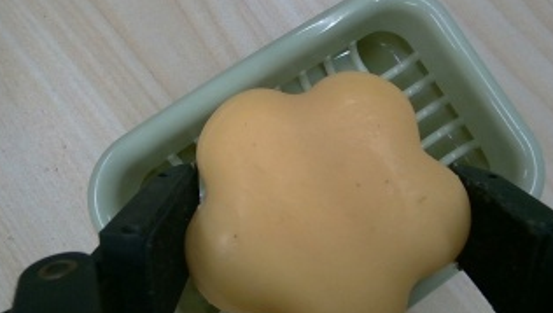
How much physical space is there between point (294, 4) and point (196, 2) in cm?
3.8

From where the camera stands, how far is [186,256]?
8.1 cm

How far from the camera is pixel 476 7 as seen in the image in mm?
152

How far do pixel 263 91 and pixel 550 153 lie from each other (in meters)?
0.13

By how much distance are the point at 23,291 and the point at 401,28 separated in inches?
4.81

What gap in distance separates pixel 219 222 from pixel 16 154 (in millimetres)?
105

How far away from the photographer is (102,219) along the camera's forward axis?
0.11 m

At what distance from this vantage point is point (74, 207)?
0.449 ft

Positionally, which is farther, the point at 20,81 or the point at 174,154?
the point at 20,81

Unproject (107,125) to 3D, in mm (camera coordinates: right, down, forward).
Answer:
(-61, -11, 141)

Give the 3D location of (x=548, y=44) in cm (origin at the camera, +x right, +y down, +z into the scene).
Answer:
(11.1, -4.6, 15.1)

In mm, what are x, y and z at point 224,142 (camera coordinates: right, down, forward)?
(-10, -3, 78)

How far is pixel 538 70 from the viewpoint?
0.15 m

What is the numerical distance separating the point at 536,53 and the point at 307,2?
95 millimetres

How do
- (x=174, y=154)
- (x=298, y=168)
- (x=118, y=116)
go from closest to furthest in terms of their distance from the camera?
(x=298, y=168)
(x=174, y=154)
(x=118, y=116)

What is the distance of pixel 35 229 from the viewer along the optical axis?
135 millimetres

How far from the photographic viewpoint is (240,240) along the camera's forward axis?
0.239 ft

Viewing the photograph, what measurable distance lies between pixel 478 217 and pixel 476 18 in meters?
0.10

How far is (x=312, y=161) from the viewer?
0.08 m

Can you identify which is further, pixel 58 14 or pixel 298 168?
pixel 58 14

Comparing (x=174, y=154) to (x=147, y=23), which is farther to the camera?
(x=147, y=23)

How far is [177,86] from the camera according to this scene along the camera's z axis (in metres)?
0.14

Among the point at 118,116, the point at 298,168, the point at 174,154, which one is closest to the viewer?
the point at 298,168
